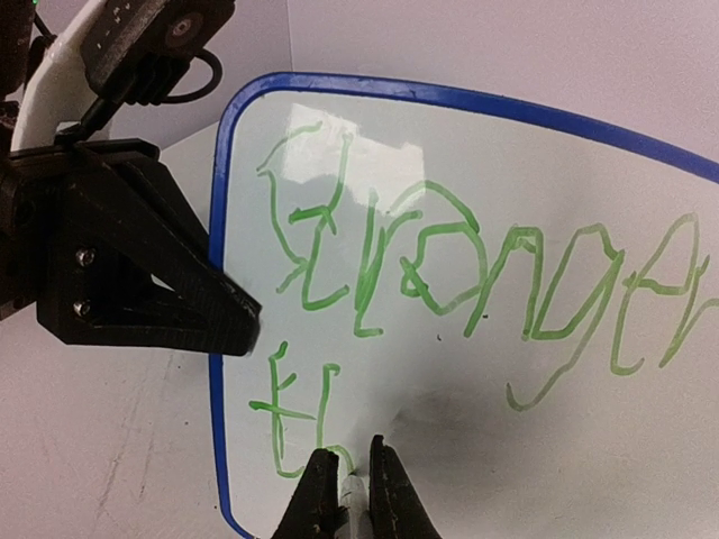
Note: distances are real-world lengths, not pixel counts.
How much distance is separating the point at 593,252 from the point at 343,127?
78mm

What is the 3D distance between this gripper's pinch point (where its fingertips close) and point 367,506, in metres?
0.02

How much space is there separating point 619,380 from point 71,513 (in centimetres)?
31.0

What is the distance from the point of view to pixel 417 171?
10.1 centimetres

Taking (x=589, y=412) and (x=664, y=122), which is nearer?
(x=589, y=412)

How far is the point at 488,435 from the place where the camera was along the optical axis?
11.5cm

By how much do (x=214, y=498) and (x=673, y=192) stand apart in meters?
0.26

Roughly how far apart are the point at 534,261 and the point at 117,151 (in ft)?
0.55

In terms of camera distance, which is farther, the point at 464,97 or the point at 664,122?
the point at 664,122

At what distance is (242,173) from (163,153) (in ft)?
1.53

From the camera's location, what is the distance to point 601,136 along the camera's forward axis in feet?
0.28

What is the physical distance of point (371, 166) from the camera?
0.10 m

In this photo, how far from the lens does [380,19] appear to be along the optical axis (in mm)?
469

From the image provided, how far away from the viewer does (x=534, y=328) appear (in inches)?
4.06

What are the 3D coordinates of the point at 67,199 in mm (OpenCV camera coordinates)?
(-89, -23, 98)

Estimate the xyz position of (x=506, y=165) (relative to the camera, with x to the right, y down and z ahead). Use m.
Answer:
(0.041, -0.028, 0.094)

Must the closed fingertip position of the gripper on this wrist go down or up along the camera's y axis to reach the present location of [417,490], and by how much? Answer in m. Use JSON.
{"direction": "down", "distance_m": 0.031}

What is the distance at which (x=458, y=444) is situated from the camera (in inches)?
4.69

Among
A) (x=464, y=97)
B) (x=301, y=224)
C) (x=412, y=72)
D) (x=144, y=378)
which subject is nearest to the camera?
(x=464, y=97)

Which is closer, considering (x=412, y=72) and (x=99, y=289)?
(x=99, y=289)

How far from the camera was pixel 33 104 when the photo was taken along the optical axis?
9.2 cm

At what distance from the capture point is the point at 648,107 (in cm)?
31.2

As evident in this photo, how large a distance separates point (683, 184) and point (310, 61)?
2.078 ft

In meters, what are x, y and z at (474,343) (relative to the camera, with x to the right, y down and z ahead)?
(0.036, 0.021, 0.109)

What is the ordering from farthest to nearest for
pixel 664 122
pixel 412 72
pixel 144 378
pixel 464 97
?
1. pixel 412 72
2. pixel 664 122
3. pixel 144 378
4. pixel 464 97

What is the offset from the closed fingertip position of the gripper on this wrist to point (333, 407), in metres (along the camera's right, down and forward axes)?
(-0.009, -0.004, 0.034)

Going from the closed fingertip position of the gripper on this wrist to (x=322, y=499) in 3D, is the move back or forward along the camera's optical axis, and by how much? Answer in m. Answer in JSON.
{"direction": "back", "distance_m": 0.022}
